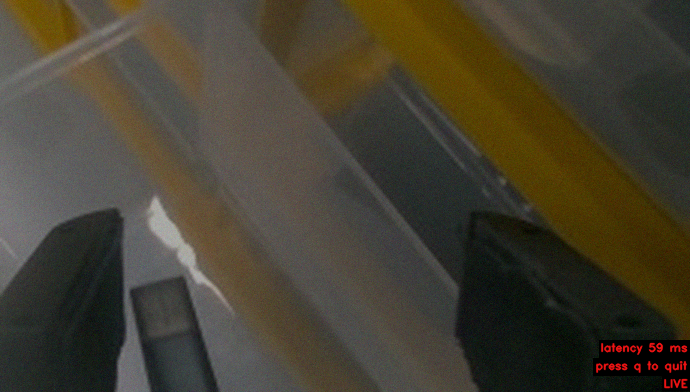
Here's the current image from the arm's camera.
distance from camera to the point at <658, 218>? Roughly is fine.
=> 4 inches
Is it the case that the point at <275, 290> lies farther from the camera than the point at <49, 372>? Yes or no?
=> yes
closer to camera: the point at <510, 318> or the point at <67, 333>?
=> the point at <67, 333>
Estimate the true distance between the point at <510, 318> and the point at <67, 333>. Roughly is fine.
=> 2 inches
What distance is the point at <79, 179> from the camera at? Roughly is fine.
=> 12 inches
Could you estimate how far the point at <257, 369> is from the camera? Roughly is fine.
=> 12 inches
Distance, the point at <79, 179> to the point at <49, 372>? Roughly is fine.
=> 10 inches
